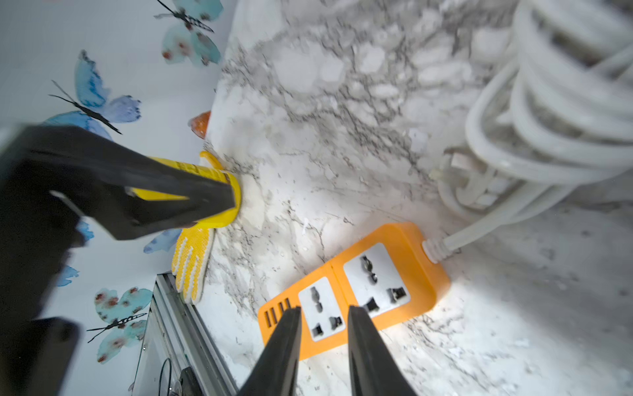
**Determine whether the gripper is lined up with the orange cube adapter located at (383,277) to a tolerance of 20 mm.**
No

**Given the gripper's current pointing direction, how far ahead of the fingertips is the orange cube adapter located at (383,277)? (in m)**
0.037 m more.

